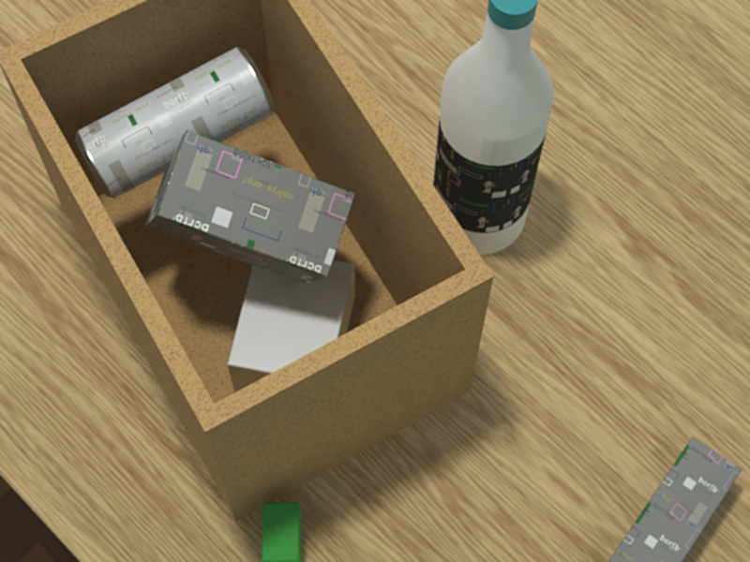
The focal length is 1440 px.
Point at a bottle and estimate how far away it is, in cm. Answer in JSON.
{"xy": [493, 127], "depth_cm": 95.8}
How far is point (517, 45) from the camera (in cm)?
90.1
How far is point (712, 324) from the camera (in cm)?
111.3
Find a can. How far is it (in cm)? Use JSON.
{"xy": [167, 117], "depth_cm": 98.6}
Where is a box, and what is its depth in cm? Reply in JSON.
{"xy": [250, 209], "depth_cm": 96.9}
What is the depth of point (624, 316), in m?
1.12
